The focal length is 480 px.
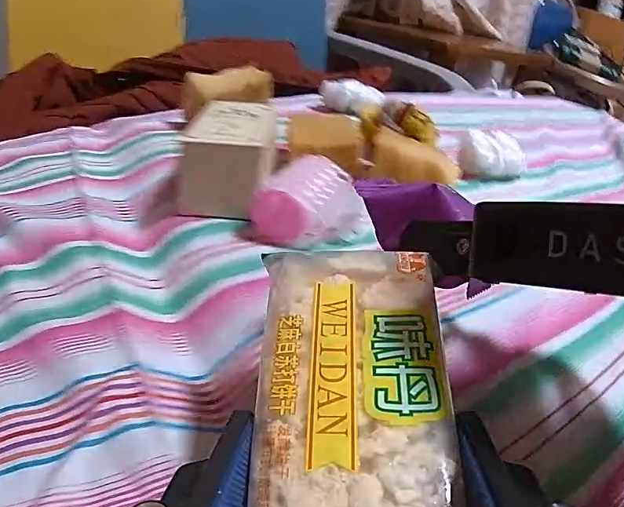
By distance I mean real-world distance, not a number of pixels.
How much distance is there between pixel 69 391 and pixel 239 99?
31.9 cm

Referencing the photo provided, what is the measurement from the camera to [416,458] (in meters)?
0.099

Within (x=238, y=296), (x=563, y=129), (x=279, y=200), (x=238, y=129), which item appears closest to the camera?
(x=238, y=296)

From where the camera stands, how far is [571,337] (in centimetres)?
22.3

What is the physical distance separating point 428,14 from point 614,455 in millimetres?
1351

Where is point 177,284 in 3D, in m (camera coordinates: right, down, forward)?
(-0.072, 0.016, 0.251)

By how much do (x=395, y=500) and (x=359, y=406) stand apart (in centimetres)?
2.4

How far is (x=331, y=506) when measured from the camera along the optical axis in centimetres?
9.3

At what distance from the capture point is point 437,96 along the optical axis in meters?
0.643

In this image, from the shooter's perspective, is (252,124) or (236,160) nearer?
(236,160)

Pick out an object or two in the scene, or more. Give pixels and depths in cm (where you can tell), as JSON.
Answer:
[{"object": "clear cracker packet", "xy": [357, 365]}, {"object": "striped tablecloth", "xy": [67, 341], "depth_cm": 19.5}, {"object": "purple packet", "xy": [404, 204], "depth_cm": 18.6}]

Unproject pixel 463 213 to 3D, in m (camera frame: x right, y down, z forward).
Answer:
(0.058, -0.016, 0.180)

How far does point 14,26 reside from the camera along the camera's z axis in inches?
29.72

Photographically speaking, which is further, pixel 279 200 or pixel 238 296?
pixel 279 200

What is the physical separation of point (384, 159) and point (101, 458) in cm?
27.3

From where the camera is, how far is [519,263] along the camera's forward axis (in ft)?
0.361

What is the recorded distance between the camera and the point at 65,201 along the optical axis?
308mm

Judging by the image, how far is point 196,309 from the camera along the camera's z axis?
233 mm
